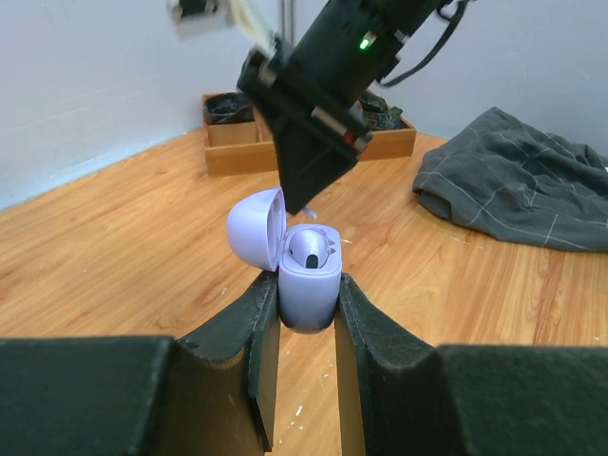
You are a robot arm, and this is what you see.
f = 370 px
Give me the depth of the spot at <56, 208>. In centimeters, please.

50.9

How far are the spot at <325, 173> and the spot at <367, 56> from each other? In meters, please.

0.091

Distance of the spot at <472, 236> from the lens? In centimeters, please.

47.1

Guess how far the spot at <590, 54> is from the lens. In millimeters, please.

586

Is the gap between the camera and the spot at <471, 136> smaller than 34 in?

Yep

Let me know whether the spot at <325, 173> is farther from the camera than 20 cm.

Yep

